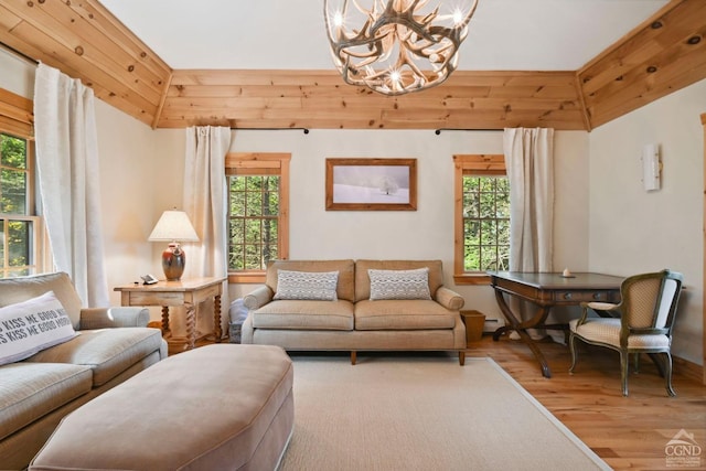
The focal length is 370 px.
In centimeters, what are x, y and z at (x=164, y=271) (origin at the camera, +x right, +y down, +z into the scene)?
(-188, 36, 366)

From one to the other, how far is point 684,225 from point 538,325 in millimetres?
1461

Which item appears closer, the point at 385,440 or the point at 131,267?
the point at 385,440

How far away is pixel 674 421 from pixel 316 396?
2321mm

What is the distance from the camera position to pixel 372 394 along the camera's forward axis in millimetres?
2682

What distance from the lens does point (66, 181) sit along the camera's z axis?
2.81 metres

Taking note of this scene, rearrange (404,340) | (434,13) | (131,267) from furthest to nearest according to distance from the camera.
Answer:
(131,267) > (404,340) > (434,13)

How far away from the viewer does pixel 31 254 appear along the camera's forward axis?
278 cm

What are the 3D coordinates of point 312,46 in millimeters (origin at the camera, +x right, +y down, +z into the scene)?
(-375, -1759, 3406)

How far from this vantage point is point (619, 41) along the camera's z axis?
10.6ft

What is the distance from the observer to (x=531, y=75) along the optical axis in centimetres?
384

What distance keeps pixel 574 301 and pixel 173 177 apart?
171 inches

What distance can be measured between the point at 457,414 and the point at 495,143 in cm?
314

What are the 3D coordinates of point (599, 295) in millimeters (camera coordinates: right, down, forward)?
(2068, 500, 3064)

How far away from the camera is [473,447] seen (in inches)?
79.3

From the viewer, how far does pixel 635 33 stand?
3.05 m

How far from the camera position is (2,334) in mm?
1856

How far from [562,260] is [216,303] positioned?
13.2ft

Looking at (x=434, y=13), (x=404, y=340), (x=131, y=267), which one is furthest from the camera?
(x=131, y=267)

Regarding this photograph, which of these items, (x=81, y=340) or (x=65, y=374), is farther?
(x=81, y=340)

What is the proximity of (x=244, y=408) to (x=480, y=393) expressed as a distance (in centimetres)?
193

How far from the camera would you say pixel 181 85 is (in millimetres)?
3939

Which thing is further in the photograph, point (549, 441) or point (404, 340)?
point (404, 340)
